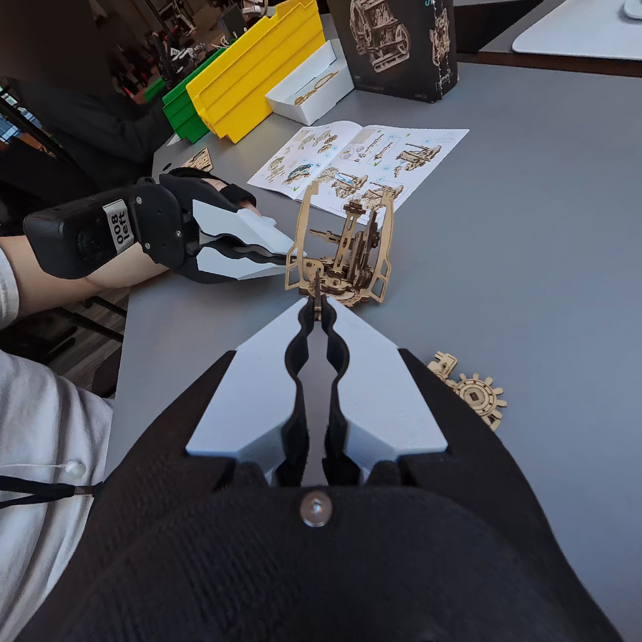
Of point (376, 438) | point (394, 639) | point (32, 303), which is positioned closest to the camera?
point (394, 639)

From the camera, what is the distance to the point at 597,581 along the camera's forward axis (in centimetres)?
10.8

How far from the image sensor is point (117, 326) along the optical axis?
80.37 inches

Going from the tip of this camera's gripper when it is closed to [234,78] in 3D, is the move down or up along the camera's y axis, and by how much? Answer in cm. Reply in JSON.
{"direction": "up", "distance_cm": 44.5}

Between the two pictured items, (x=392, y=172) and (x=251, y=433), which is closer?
(x=251, y=433)

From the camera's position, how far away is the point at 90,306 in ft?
8.144

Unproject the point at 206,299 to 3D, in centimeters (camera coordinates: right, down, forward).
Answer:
(-14.4, -2.7, 33.8)

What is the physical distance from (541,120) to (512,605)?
1.103ft

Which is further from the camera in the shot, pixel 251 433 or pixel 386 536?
pixel 251 433

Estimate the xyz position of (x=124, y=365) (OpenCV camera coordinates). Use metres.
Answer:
(-0.252, 0.058, 0.346)

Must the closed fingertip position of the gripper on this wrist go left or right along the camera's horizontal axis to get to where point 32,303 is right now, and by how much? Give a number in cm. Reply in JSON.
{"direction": "left", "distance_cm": 40.0}

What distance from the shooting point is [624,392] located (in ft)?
0.428

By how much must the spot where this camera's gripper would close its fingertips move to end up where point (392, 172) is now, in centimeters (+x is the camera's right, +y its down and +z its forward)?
(7.9, -15.0, 14.1)

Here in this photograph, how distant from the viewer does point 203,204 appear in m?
0.221

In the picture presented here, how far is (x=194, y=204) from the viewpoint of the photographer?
0.224 metres

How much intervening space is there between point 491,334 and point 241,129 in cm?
63.5

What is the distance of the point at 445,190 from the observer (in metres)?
0.246

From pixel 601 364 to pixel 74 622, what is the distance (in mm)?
207

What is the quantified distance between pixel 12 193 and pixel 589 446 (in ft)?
9.686

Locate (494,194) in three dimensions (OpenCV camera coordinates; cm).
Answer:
(14.2, -10.4, 22.1)

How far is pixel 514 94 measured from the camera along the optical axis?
0.879 ft

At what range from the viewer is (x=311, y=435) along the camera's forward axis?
0.190 meters

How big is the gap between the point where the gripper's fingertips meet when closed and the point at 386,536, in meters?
0.119

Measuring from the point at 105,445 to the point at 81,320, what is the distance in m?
0.821

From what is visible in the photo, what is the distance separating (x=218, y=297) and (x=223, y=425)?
0.282m

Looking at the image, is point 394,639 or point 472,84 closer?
point 394,639

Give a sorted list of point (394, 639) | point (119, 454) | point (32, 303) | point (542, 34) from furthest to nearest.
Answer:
point (32, 303)
point (542, 34)
point (119, 454)
point (394, 639)
